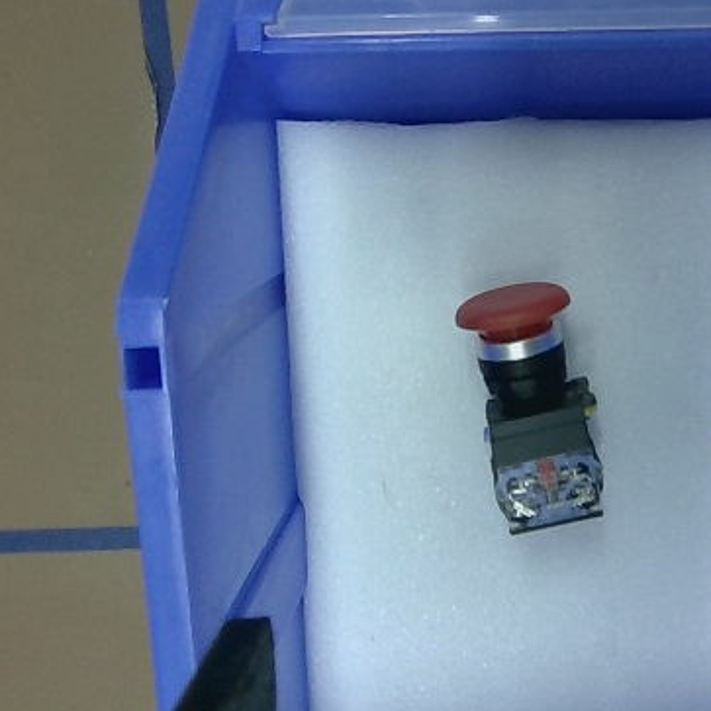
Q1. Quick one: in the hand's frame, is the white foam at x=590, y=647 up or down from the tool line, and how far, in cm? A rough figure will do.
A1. down by 9 centimetres

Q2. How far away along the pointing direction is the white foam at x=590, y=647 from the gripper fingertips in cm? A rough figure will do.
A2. about 17 centimetres

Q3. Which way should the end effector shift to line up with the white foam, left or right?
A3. right

